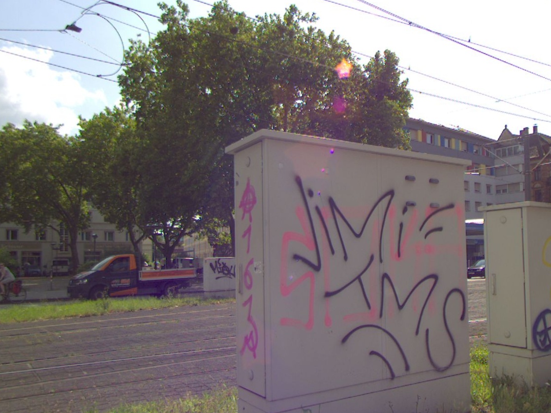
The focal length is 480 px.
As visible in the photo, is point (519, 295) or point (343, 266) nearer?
point (343, 266)

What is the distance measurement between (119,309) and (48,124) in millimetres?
47905

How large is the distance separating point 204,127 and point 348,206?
1219 inches

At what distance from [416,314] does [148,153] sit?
31.2 meters

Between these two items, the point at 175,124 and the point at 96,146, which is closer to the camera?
the point at 175,124

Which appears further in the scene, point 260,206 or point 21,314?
point 21,314

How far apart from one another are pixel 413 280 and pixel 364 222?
2.16 ft

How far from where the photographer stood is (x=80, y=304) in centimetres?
1299

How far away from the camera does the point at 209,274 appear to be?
16.4 meters

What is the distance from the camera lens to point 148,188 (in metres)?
32.7

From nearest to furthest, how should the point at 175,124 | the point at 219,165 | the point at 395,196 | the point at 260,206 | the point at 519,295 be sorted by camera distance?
the point at 260,206 < the point at 395,196 < the point at 519,295 < the point at 175,124 < the point at 219,165

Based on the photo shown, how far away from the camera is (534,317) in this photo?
4.62m

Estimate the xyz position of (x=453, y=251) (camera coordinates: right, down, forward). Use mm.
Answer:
(1536, 372, 4078)

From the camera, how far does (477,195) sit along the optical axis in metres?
72.2

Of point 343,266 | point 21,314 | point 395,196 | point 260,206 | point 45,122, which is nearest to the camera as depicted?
point 260,206

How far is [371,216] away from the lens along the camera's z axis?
3.65 m

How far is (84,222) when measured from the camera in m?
66.2

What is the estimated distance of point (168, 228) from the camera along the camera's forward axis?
5923 cm

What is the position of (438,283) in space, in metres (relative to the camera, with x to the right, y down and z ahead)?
(1.36, 0.62, 3.95)

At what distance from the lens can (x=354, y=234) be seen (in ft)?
11.6

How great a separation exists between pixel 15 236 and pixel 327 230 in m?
80.4

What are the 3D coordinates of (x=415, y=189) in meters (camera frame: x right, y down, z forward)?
(1.16, -0.13, 3.92)

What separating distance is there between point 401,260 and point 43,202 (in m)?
56.4
